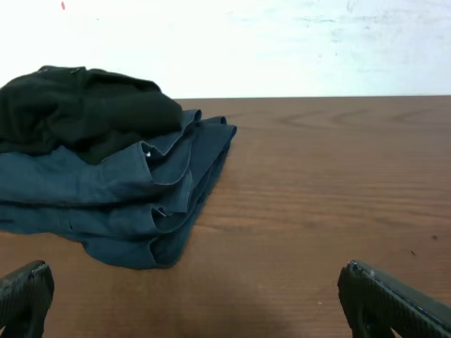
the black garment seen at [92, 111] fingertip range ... 24.6 cm.
